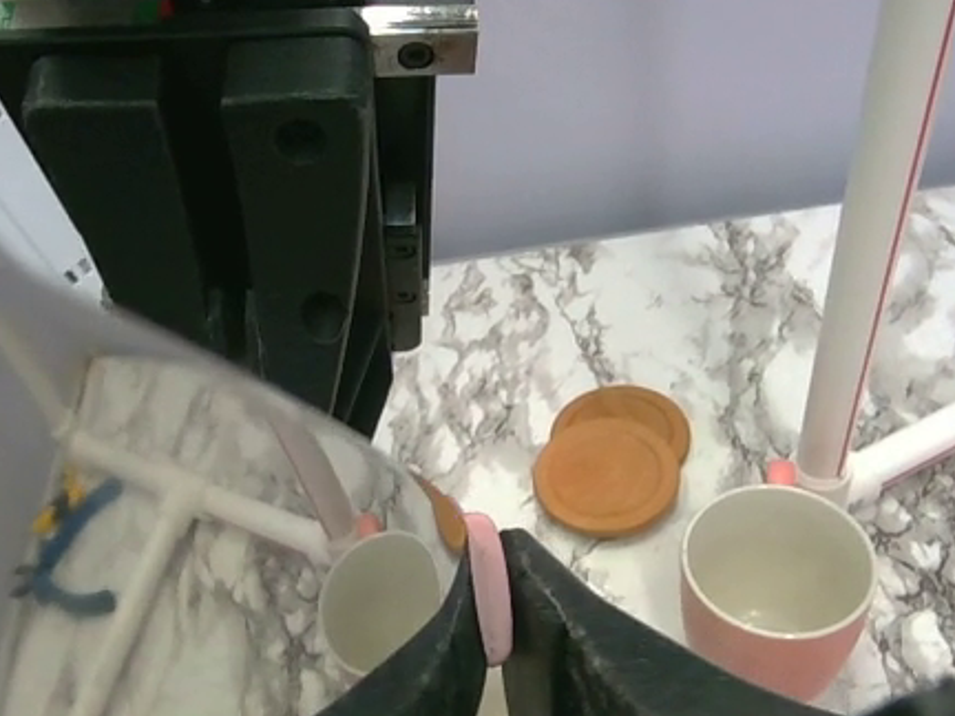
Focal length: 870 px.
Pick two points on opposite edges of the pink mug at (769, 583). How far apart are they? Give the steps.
True size: about 8.2 cm
Edge pixels: (682, 551), (867, 620)
Size in pixels = sqrt((867 - 682)^2 + (620 - 551)^2) = 197 px
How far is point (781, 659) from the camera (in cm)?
37.6
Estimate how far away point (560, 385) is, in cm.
62.7
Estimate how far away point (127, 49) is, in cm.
12.8
